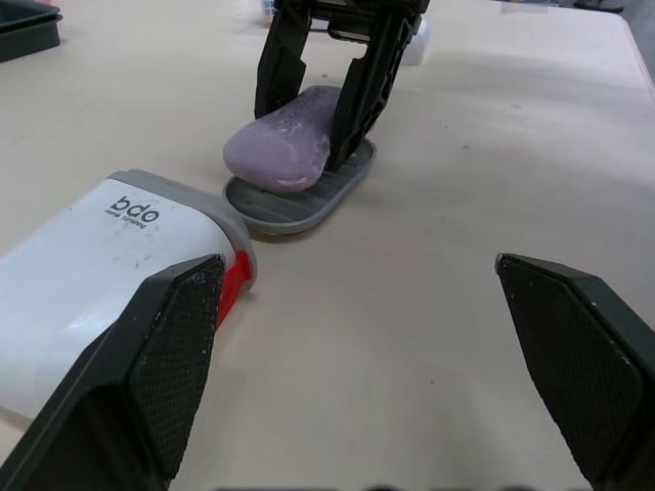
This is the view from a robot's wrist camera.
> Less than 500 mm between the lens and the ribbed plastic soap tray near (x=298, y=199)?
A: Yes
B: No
A: Yes
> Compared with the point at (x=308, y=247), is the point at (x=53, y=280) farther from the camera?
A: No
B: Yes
A: No
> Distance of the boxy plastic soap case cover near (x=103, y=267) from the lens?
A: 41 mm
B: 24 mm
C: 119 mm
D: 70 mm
C: 119 mm
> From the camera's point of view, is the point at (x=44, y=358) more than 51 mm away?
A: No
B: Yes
B: Yes
